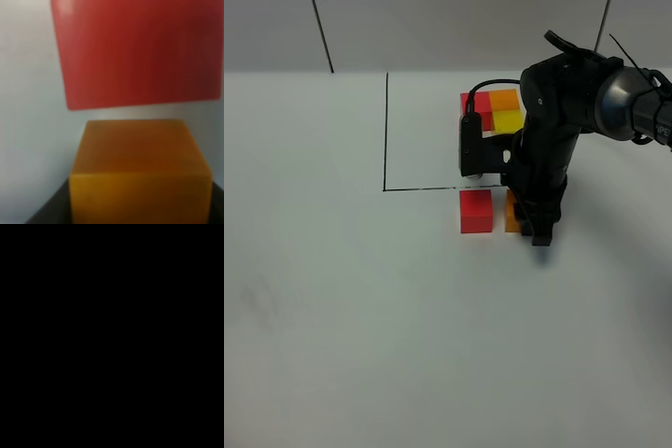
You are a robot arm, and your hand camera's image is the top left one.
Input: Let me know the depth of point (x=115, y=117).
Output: About 11.1 centimetres.
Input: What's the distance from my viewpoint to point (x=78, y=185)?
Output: Close to 8.8 centimetres.
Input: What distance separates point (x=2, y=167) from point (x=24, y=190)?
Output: My estimate is 1.3 centimetres.
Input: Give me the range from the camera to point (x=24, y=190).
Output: That's 11.9 centimetres.
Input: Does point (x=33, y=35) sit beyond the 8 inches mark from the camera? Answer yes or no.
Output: no
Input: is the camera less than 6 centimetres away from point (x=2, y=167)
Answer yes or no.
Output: no
